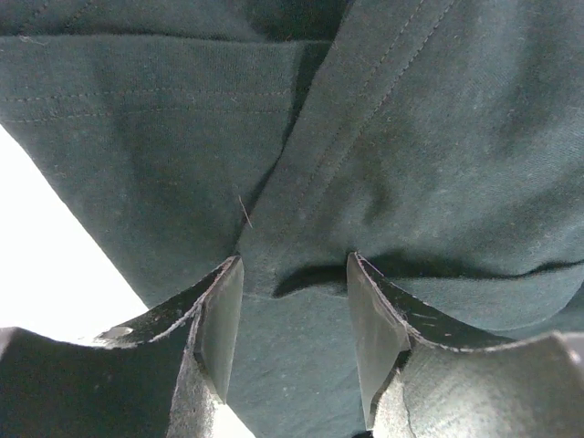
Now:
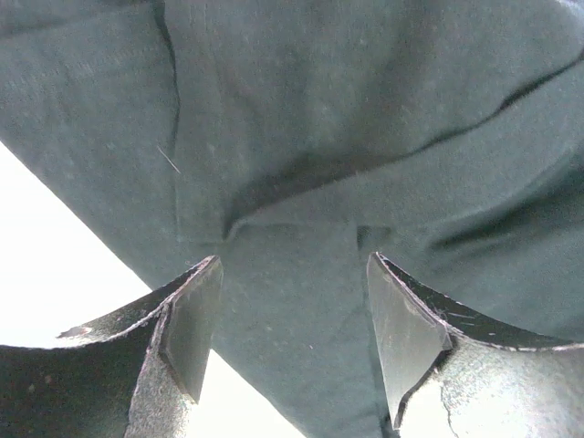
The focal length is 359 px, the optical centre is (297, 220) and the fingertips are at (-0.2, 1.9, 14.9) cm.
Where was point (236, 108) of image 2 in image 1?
[352, 186]
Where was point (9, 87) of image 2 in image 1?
[75, 96]
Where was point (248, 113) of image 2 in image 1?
[366, 198]
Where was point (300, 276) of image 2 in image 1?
[333, 332]
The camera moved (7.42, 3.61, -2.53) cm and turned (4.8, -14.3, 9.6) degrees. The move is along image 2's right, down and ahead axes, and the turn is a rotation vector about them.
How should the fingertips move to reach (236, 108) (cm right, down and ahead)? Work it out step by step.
In image 1: (352, 186)
Lens distortion: small
With the camera's turn undone = (352, 186) rotated by (-4.8, 14.3, -9.6) degrees = (444, 198)
Shift in x = 444 - 236 = 208 px
Pixels from centre = 444 - 297 = 147 px
Depth = (focal length * move right - pixels from centre * move ahead) / shift = (359 * 7.42 - 147 * (-2.53)) / 208 = (2663.78 - (-371.91)) / 208 = 3035.69 / 208 = 14.6 cm
Right of the camera = (x - centre x) * depth / focal length = (236 - 297) * 14.6 / 359 = -2.5 cm
Down from the camera = (y - centre y) * depth / focal length = (108 - 220) * 14.6 / 359 = -4.6 cm
From the fingertips = (right, down, depth) - fingertips = (-2.5, -4.6, 14.6) - (-0.2, 1.9, 14.9) = (-2.3, -6.5, -0.3) cm
Between the fingers? no
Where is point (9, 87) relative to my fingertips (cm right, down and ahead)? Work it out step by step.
In image 1: (75, 96)
Lens distortion: small
With the camera's turn undone = (75, 96) rotated by (-4.8, 14.3, -9.6) degrees = (175, 167)
Shift in x = 175 - 9 = 166 px
Pixels from centre = 175 - 297 = -122 px
Depth = (focal length * move right - pixels from centre * move ahead) / shift = (359 * 7.42 - (-122) * (-2.53)) / 166 = (2663.78 - 308.66) / 166 = 2355.12 / 166 = 14.2 cm
Right of the camera = (x - centre x) * depth / focal length = (9 - 297) * 14.2 / 359 = -11.4 cm
Down from the camera = (y - centre y) * depth / focal length = (87 - 220) * 14.2 / 359 = -5.3 cm
From the fingertips = (right, down, depth) - fingertips = (-11.4, -5.3, 14.2) - (-0.2, 1.9, 14.9) = (-11.2, -7.2, -0.7) cm
Between the fingers? no
